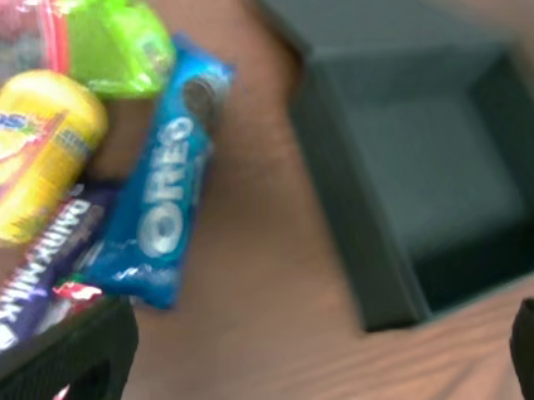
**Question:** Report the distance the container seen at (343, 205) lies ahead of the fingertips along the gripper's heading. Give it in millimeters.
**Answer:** 173mm

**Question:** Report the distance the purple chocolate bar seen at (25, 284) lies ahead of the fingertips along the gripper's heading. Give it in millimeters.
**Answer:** 97mm

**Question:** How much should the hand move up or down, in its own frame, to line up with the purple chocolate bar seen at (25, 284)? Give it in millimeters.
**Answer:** 76mm down

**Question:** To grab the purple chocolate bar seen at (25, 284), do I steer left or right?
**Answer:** Left

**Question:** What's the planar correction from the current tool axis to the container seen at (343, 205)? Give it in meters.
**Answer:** 0.016m to the right, then 0.071m down

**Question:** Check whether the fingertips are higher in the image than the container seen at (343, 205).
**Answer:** No

